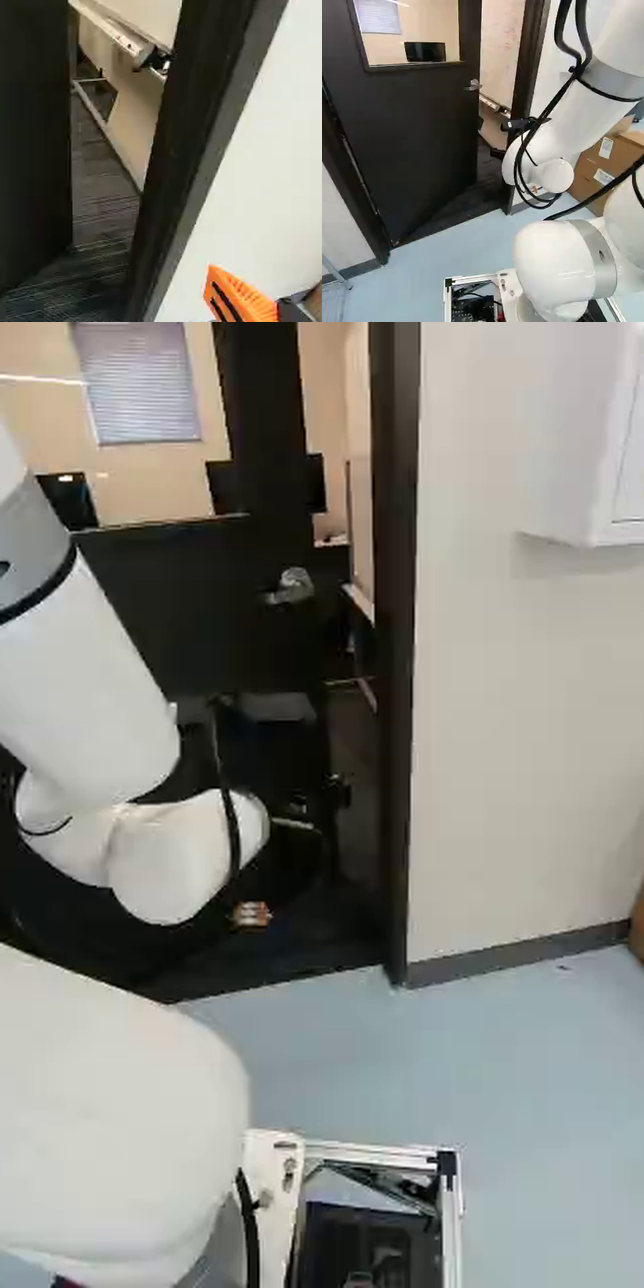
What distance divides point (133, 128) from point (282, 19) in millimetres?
1308

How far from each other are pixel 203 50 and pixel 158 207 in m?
0.258

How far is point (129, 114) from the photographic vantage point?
169.5 cm

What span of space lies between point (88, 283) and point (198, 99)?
892 mm

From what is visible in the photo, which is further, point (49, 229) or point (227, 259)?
point (49, 229)

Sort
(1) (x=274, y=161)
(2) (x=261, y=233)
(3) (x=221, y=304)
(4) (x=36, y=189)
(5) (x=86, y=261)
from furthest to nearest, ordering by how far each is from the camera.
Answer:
1. (5) (x=86, y=261)
2. (4) (x=36, y=189)
3. (2) (x=261, y=233)
4. (1) (x=274, y=161)
5. (3) (x=221, y=304)

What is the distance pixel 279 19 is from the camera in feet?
1.129

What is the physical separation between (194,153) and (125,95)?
1436 mm

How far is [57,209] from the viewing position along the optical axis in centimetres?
95.3

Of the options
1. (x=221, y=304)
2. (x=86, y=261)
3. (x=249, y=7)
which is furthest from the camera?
(x=86, y=261)

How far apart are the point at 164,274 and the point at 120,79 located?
186.1 centimetres

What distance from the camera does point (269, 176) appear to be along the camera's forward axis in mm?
530

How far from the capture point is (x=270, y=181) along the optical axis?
0.540 meters

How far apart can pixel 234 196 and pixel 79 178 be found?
1.146 meters

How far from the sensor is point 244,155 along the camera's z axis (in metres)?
0.467

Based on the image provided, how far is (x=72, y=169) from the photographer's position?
157.4 cm

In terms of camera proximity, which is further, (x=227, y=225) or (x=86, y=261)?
(x=86, y=261)

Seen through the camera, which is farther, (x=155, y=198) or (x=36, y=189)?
(x=36, y=189)

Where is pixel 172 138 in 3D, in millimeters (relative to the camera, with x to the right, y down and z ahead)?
(15, -32, 454)

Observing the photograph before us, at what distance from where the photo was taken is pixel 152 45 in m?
1.031

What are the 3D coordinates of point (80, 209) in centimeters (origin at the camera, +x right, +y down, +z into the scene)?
(-39.1, 23.3, 132.8)

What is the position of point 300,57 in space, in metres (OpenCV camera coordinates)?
(0.157, -0.117, 0.404)

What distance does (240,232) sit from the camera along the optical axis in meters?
0.613
